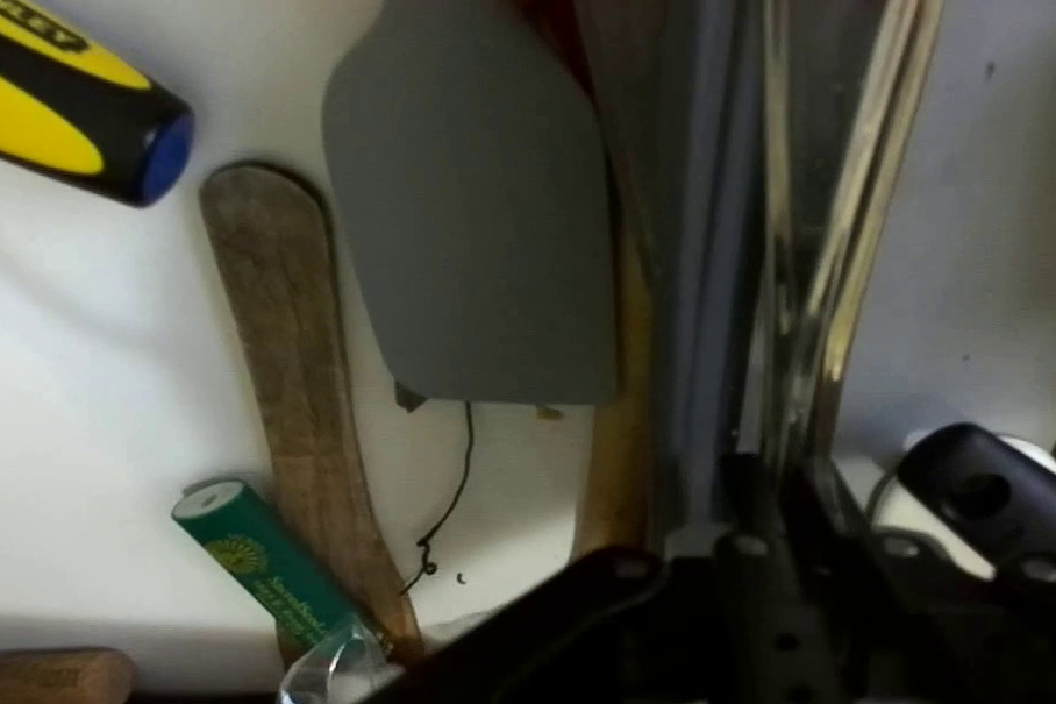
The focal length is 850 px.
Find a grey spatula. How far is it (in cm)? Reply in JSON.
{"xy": [471, 210], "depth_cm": 17.1}
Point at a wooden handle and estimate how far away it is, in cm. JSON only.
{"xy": [285, 314], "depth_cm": 20.4}
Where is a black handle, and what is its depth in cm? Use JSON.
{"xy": [1012, 513], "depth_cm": 19.2}
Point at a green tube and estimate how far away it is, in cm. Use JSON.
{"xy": [268, 570], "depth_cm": 24.7}
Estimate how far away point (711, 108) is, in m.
0.118
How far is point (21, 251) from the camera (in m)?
0.201
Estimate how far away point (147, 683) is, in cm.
32.0
